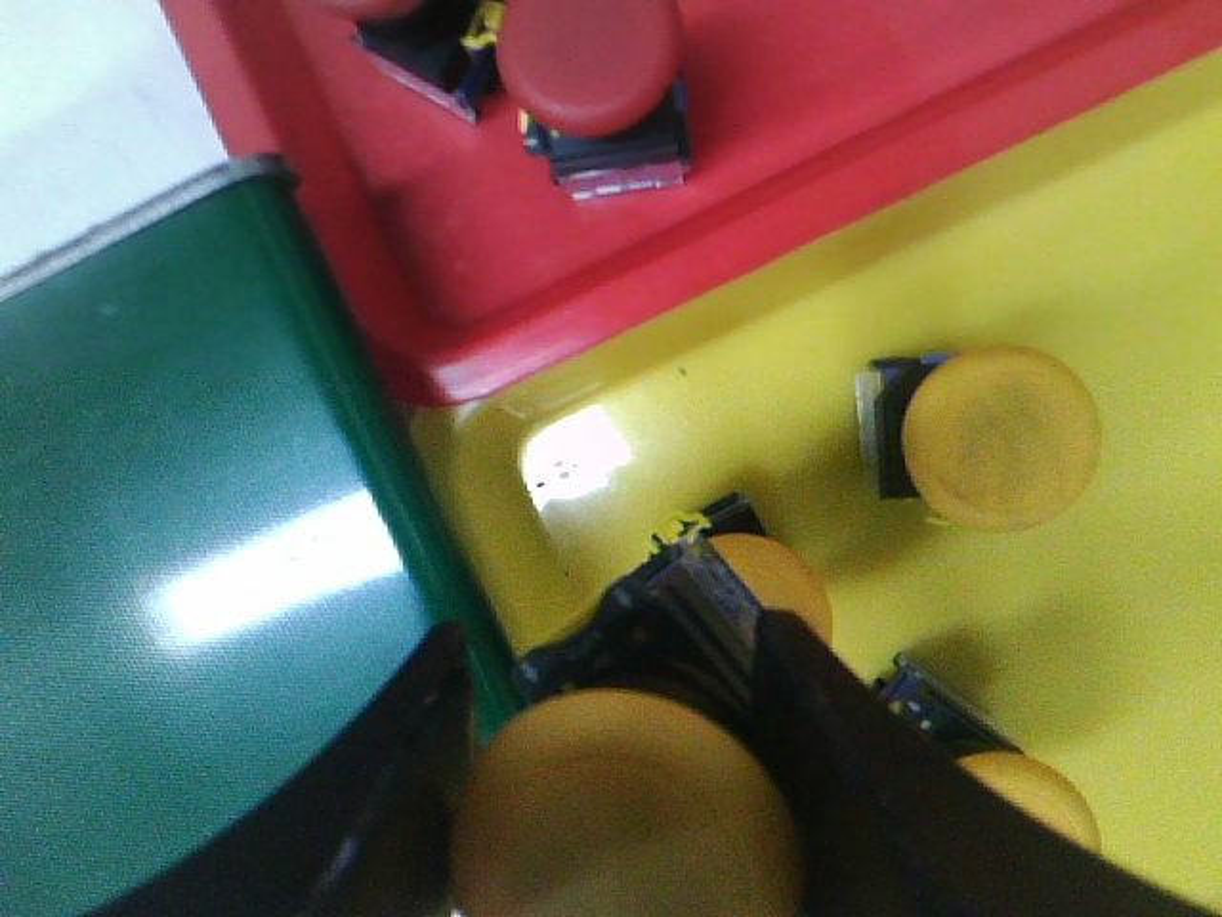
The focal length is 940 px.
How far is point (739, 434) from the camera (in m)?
0.265
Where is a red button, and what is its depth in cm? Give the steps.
Position in the image: (587, 65)
Edges: (499, 67), (678, 67)
Apparent size = 678 - 499 = 179 px
Physical size ~ 3.7 cm
Distance from the camera = focal length * physical size / apparent size = 940 * 3.7 / 179 = 19.4 cm
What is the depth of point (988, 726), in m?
0.237
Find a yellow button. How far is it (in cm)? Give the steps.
Position in the image: (1003, 438)
Edges: (904, 438), (1100, 438)
Apparent size = 1100 - 904 = 196 px
Physical size ~ 3.7 cm
Distance from the camera = focal length * physical size / apparent size = 940 * 3.7 / 196 = 17.7 cm
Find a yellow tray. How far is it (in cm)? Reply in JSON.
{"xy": [1072, 247], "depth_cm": 25.7}
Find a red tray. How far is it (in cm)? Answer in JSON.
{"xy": [833, 106], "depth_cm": 25.7}
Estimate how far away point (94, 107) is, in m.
0.275
